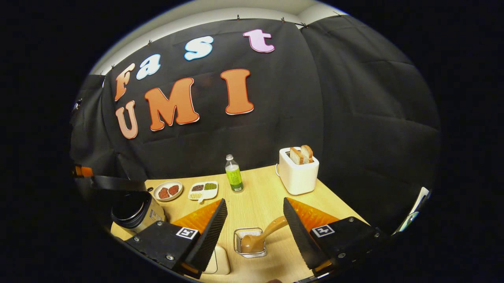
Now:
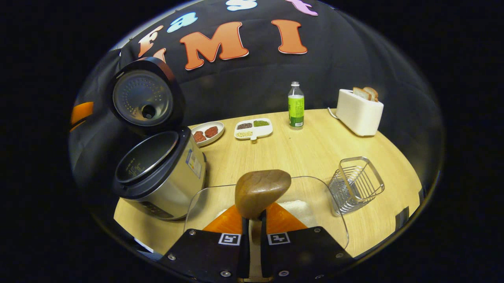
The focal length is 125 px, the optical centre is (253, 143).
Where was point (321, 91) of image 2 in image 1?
[270, 147]
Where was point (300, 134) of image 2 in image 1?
[238, 197]
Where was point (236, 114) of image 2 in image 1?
[195, 173]
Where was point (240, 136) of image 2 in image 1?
[192, 198]
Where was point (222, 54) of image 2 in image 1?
[178, 119]
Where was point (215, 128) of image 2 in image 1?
[176, 186]
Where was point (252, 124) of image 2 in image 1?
[203, 186]
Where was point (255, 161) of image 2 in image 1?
hidden
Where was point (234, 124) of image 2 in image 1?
[191, 185]
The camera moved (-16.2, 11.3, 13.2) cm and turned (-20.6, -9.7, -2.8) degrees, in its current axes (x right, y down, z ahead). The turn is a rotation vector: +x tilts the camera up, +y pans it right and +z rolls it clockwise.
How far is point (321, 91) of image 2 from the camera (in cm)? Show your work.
In image 1: (270, 147)
Lens distortion: too large to triangulate
Estimated depth ~ 59.1 cm
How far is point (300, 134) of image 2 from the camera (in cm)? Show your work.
In image 1: (238, 197)
Lens distortion: too large to triangulate
Estimated depth ~ 45.6 cm
